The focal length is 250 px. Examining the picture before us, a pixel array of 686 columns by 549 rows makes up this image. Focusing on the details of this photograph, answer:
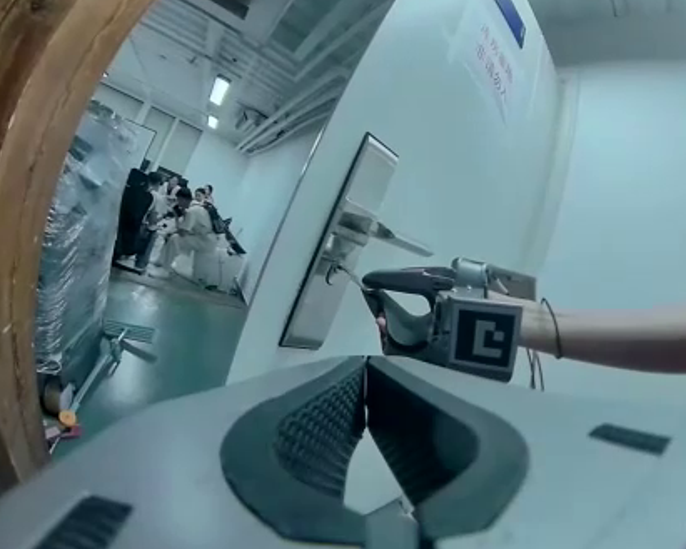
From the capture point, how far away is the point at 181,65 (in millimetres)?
2562

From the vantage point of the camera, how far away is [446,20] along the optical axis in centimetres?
31.7

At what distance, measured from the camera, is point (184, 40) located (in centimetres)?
196.9

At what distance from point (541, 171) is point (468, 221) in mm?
547

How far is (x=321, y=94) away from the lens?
243.0 cm

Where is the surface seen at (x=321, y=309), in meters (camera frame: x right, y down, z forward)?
(-0.034, 0.055, 0.394)

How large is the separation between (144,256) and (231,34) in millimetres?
2526

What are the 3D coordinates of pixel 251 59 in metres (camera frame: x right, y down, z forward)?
(-1.078, -2.325, 2.098)

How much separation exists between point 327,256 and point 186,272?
337.3 centimetres

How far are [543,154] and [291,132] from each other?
3246 mm

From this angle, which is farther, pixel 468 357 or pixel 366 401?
pixel 468 357

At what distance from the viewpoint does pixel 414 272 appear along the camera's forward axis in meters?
0.293

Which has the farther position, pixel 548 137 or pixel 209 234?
pixel 209 234

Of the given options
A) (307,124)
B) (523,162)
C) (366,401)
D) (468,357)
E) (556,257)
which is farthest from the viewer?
(307,124)

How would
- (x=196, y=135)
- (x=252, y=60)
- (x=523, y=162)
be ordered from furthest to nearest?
(x=196, y=135) > (x=252, y=60) > (x=523, y=162)

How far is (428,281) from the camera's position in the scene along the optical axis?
0.933ft

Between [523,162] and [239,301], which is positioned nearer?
[523,162]

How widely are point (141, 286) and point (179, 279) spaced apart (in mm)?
847

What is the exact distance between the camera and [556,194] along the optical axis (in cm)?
75.4

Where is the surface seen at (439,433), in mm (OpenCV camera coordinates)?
(28, 49, 70)

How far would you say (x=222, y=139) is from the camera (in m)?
3.304

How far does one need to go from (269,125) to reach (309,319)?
354.1 cm

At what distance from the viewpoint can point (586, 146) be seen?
0.658 metres
